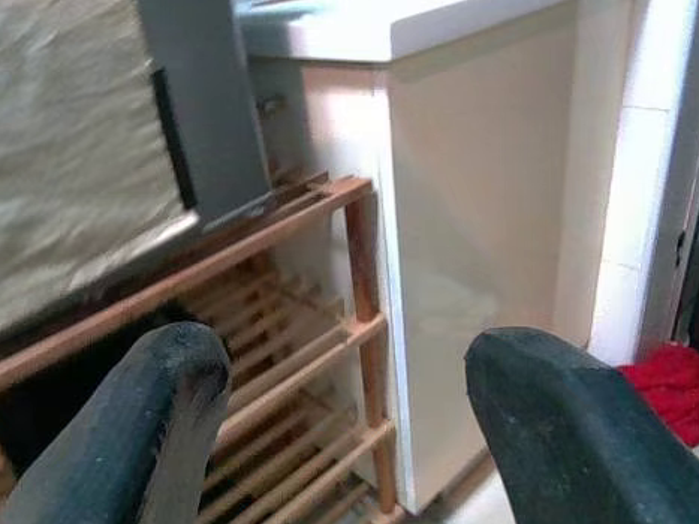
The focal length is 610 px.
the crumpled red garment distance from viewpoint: 102.1 cm
